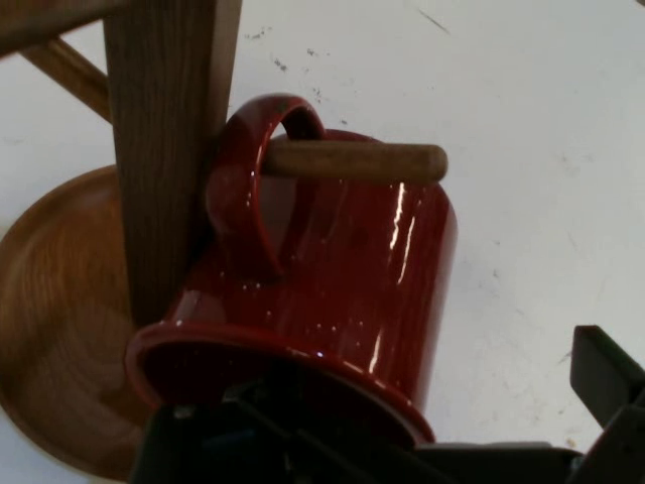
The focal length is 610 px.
### If I'm looking through this camera, how far away is the spot at x=620, y=110?
[A] 4.6 inches
[B] 2.4 inches
[C] 17.2 inches
[D] 8.9 inches
C

### If I'm looking through this camera, how far away is the spot at x=240, y=46?
[A] 15.3 inches
[B] 30.7 inches
[C] 124.6 inches
[D] 61.9 inches
A

### If I'm looking through this camera, how far away is the spot at x=405, y=15?
[A] 4.9 inches
[B] 9.2 inches
[C] 17.2 inches
C

### If I'm looking through this camera, how far away is the spot at x=469, y=178?
[A] 7.3 inches
[B] 1.8 inches
[C] 14.8 inches
[D] 3.6 inches
C

